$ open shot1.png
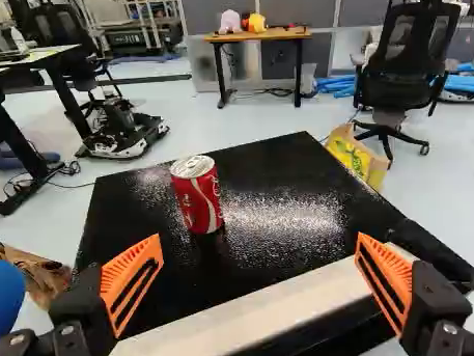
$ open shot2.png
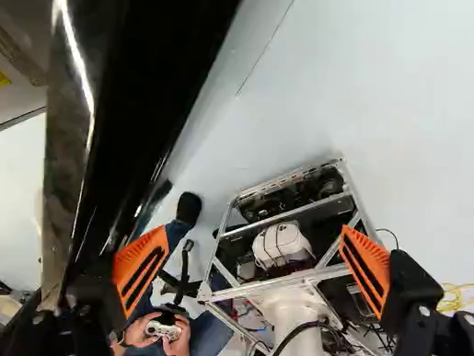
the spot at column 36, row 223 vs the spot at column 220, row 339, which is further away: spot at column 36, row 223
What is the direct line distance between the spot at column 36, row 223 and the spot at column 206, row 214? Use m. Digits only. 1.37
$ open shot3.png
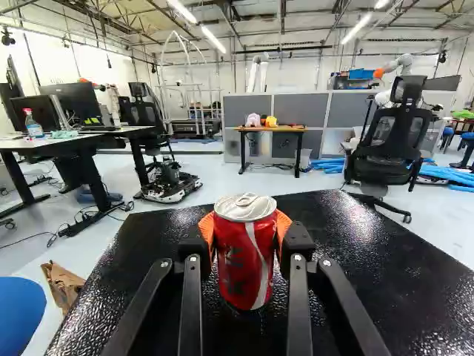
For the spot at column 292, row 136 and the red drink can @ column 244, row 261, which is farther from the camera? spot at column 292, row 136
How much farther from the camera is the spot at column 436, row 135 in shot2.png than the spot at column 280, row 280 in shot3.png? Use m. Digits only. 0.59
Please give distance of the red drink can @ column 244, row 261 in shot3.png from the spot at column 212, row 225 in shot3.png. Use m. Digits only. 0.04
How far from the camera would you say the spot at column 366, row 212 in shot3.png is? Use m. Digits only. 0.34
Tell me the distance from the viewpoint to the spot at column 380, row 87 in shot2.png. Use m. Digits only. 0.75
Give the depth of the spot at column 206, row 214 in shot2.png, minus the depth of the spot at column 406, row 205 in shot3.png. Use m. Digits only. -0.66
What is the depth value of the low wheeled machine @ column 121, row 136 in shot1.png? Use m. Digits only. 2.16
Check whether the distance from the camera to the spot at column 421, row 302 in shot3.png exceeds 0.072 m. Yes.
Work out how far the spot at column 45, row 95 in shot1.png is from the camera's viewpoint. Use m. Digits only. 3.96
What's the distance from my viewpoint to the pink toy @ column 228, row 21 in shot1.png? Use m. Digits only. 2.40
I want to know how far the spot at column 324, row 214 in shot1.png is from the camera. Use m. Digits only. 0.37
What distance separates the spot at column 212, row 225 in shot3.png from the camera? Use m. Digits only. 0.16
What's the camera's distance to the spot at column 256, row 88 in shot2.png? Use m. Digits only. 0.83
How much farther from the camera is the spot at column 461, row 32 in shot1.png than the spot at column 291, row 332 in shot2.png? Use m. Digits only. 2.12
